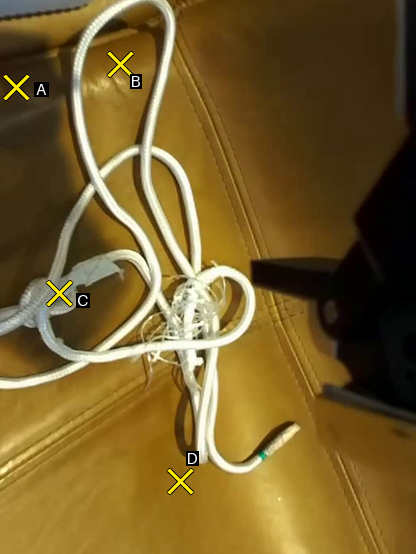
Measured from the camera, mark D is 383 mm away.
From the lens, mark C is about 335 mm away.
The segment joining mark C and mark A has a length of 120 mm.
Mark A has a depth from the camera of 321 mm.
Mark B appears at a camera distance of 346 mm.
